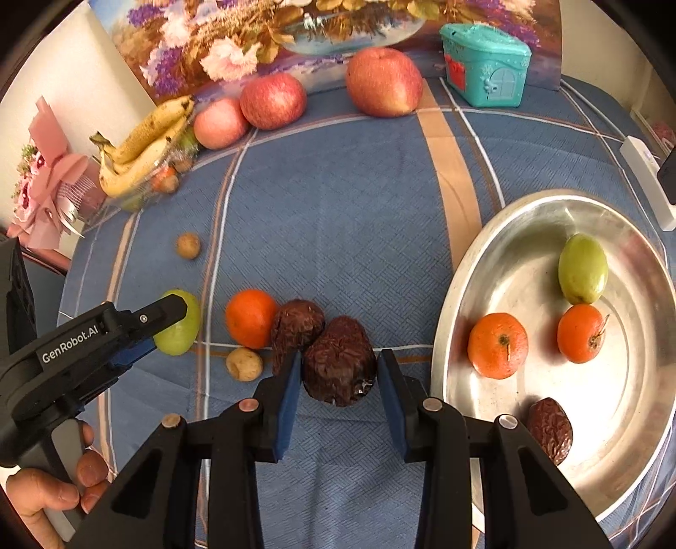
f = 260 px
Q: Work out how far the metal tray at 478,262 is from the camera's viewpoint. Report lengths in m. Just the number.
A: 0.124
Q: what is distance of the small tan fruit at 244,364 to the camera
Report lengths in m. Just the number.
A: 0.157
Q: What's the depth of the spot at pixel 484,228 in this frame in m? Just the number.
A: 0.126
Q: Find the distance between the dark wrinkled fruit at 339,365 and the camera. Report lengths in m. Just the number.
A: 0.114
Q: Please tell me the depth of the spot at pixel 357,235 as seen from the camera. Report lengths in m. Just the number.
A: 0.177
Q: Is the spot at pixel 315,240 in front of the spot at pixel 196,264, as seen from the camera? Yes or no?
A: Yes.
